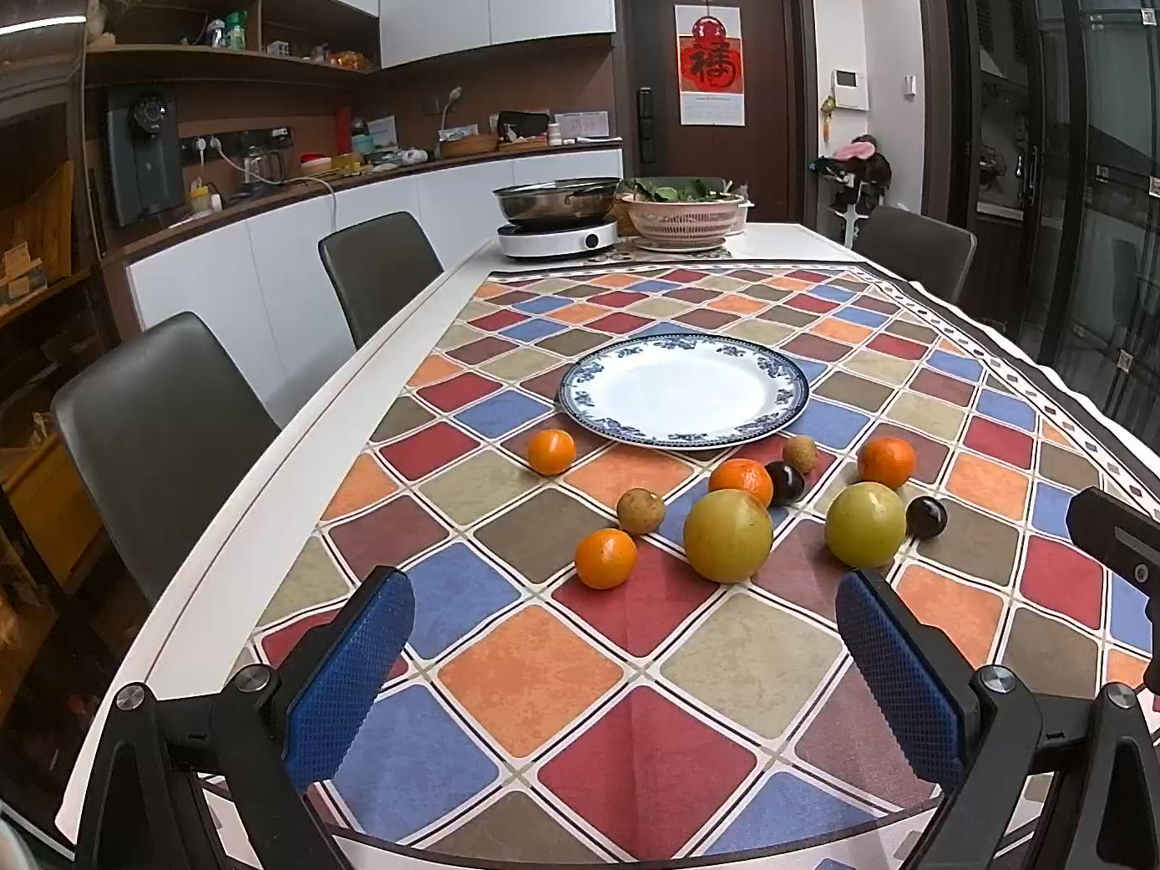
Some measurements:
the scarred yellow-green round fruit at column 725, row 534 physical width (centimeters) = 4.7
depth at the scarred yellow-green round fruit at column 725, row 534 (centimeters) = 24.9
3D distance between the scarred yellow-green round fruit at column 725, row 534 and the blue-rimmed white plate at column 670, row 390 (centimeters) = 22.6
